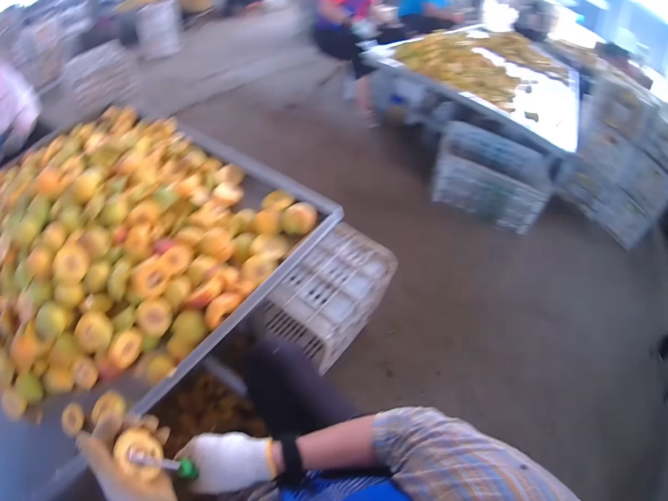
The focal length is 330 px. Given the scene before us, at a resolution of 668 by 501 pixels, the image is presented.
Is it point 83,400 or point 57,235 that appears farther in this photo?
point 57,235

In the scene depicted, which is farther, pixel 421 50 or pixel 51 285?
pixel 421 50

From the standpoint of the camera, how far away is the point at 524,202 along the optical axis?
1259 mm

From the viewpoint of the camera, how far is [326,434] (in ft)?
1.20

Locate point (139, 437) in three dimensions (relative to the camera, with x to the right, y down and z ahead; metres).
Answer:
(-0.211, 0.224, 0.288)

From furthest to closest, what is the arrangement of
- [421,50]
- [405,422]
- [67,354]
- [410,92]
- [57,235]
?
[410,92] → [421,50] → [57,235] → [67,354] → [405,422]

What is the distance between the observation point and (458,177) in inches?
50.79

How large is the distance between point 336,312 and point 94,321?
47.8 centimetres

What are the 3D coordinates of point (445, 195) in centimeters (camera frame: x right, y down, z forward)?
(50.4, -23.6, 141.0)

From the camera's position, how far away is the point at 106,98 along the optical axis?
46.30 inches

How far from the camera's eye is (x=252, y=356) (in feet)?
1.97

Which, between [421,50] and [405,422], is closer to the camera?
[405,422]

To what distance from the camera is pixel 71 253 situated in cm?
45.7

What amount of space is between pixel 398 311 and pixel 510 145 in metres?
1.03

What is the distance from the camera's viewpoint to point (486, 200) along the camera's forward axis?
131.6 cm

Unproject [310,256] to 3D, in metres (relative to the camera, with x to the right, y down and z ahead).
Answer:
(-0.053, 0.014, 0.766)

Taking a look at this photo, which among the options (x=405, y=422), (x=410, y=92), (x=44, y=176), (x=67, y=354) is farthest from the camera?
(x=410, y=92)

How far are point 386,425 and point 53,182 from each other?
2.561ft

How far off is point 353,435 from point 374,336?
2.162ft

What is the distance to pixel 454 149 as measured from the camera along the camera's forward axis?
56.75 inches

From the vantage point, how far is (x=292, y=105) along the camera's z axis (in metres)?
2.09

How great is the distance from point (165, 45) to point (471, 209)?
9.258 feet

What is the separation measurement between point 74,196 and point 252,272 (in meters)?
0.42
